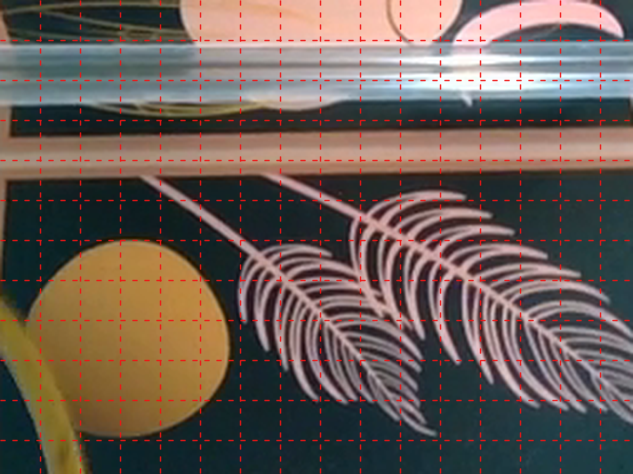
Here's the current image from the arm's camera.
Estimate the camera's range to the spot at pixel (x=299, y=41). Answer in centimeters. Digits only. 89
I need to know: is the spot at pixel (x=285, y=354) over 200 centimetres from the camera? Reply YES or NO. NO.
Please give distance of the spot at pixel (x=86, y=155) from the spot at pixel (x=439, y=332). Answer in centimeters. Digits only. 37
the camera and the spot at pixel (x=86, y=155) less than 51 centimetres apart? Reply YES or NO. NO.
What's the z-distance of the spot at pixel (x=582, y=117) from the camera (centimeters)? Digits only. 93
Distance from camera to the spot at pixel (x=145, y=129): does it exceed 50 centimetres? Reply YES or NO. YES.
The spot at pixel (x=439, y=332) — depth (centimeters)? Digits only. 85
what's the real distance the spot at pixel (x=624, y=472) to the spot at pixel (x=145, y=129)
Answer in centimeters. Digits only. 53
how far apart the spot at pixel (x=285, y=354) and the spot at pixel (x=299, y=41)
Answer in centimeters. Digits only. 30
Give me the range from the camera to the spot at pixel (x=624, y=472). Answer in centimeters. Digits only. 82
